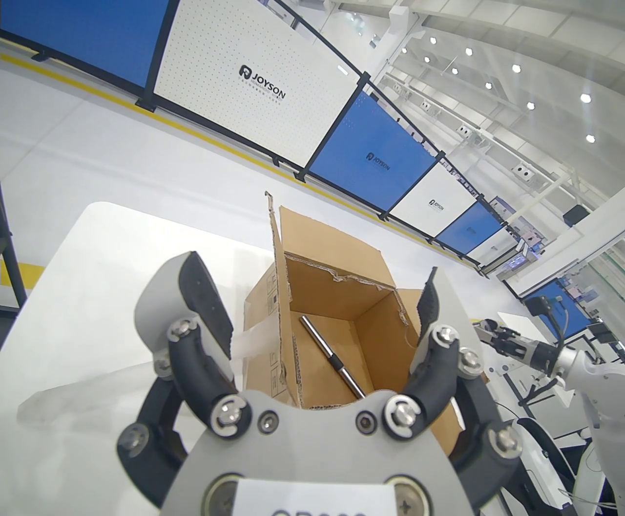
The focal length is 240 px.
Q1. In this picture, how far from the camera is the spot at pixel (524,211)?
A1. About 4.72 m.

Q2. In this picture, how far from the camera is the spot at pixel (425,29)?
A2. About 4.88 m.

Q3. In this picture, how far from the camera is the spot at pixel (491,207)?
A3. About 3.34 m.

